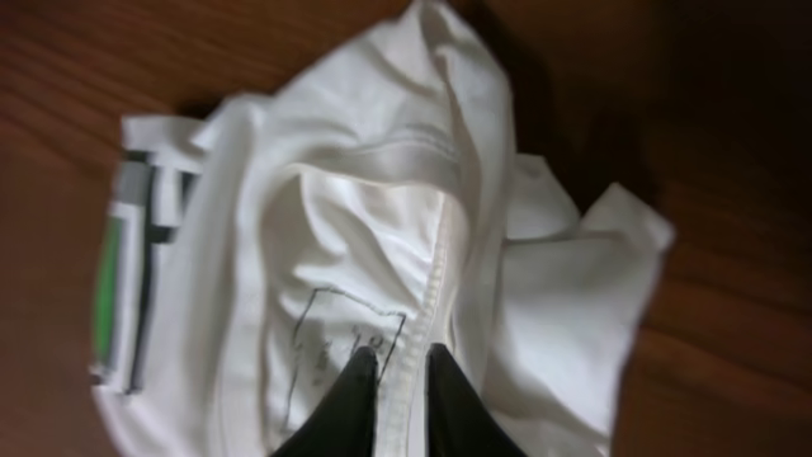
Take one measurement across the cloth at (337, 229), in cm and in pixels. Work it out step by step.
Real size ≈ 23.7 cm
Endpoints: (109, 229), (670, 229)
Apparent size = 670 − 109 = 561 px
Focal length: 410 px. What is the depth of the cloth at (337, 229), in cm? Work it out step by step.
Distance = focal length × real size ÷ apparent size = 410 × 23.7 ÷ 561 = 17.3 cm
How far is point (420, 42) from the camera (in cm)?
15.8
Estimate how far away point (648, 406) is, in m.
0.192
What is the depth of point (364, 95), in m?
0.162
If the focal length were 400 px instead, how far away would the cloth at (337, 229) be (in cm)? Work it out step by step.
Distance = focal length × real size ÷ apparent size = 400 × 23.7 ÷ 561 = 16.9 cm
